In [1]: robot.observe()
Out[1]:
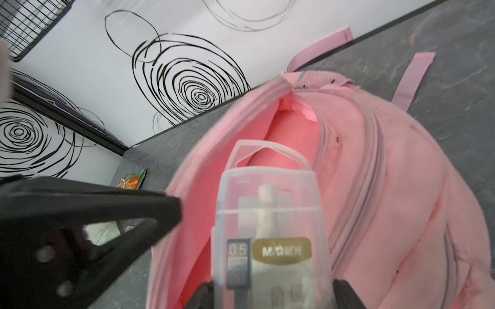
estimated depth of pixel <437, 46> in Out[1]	11.9 in.
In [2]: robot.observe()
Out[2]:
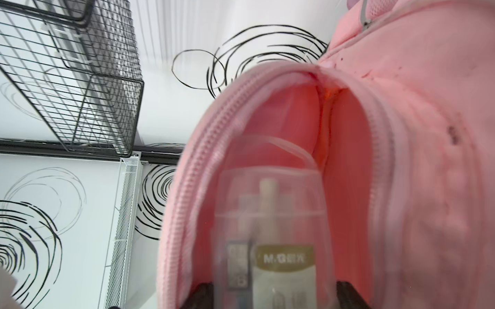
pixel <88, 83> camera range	18.3 in.
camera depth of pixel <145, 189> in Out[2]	32.7 in.
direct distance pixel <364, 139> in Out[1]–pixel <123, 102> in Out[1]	29.2 in.
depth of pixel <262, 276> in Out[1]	3.1 in.
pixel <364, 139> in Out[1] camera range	6.2 in.
